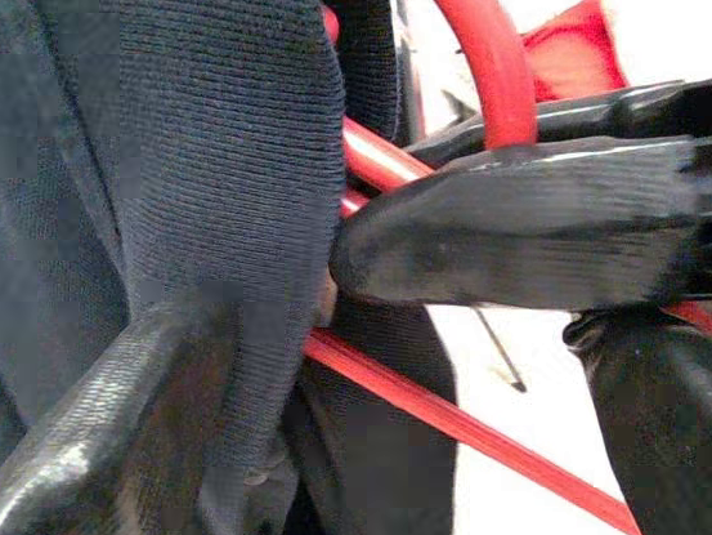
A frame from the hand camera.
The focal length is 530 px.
Checking: how far is pixel (401, 215) from my camera right now?
7.7 cm
camera to pixel (655, 368) longer than camera to pixel (52, 319)? True or false?
False
pixel (554, 282) further from lens than pixel (32, 240)
True or false?
False
So is pixel (368, 106) further from the camera than 6 cm, would you say? True or false?
True
the camera and pixel (469, 25) more than 10 cm apart? True or false?
False
I need the actual distance from pixel (655, 368) to pixel (554, 282), not the on-screen one.
1.8 cm
